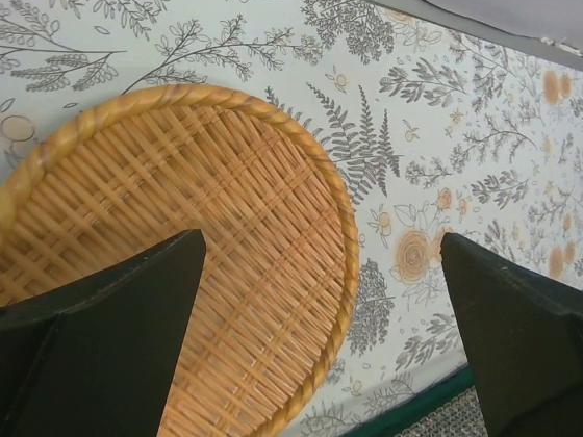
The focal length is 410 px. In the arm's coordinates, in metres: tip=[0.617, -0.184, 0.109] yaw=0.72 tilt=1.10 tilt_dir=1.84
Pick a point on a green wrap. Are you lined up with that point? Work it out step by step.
Green wrap: pixel (416, 411)
Where the gripper would land if lowered vertically: (233, 232)
Error right in the picture ≈ 0.160 m
Error up in the picture ≈ -0.139 m
Picture right, in the arm's axes = (cos(yaw), sin(yaw)) = (cos(0.72), sin(0.72)) = (0.752, 0.659)
Picture up, in the arm's axes = (-sin(yaw), cos(yaw)) = (-0.659, 0.752)
Move = error right × picture right + error up × picture up = 0.160 × (0.752, 0.659) + (-0.139) × (-0.659, 0.752) = (0.212, 0.001) m
Target = tip + move = (0.617, -0.184) + (0.212, 0.001) = (0.829, -0.183) m
Distance to move = √(0.212² + 0.001²) = 0.212 m
Lined up (within 0.02 m)? 0.212 ≥ 0.02, so no
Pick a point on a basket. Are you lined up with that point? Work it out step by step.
Basket: pixel (156, 209)
Where the gripper would land if lowered vertically: (233, 232)
Error right in the picture ≈ -0.037 m
Error up in the picture ≈ 0.011 m
Picture right, in the arm's axes = (cos(yaw), sin(yaw)) = (cos(0.72), sin(0.72)) = (0.752, 0.659)
Picture up, in the arm's axes = (-sin(yaw), cos(yaw)) = (-0.659, 0.752)
Move = error right × picture right + error up × picture up = -0.037 × (0.752, 0.659) + 0.011 × (-0.659, 0.752) = (-0.035, -0.016) m
Target = tip + move = (0.617, -0.184) + (-0.035, -0.016) = (0.582, -0.200) m
Distance to move = √((-0.035)² + (-0.016)²) = 0.038 m
Lined up (within 0.02 m)? 0.038 ≥ 0.02, so no
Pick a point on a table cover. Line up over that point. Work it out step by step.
Table cover: pixel (469, 147)
Where the gripper would land if lowered vertically: (233, 232)
Error right in the picture ≈ 0.226 m
Error up in the picture ≈ 0.068 m
Picture right, in the arm's axes = (cos(yaw), sin(yaw)) = (cos(0.72), sin(0.72)) = (0.752, 0.659)
Picture up, in the arm's axes = (-sin(yaw), cos(yaw)) = (-0.659, 0.752)
Move = error right × picture right + error up × picture up = 0.226 × (0.752, 0.659) + 0.068 × (-0.659, 0.752) = (0.125, 0.200) m
Target = tip + move = (0.617, -0.184) + (0.125, 0.200) = (0.742, 0.016) m
Distance to move = √(0.125² + 0.200²) = 0.236 m
Already lined up (within 0.02 m)? 0.236 ≥ 0.02, so no
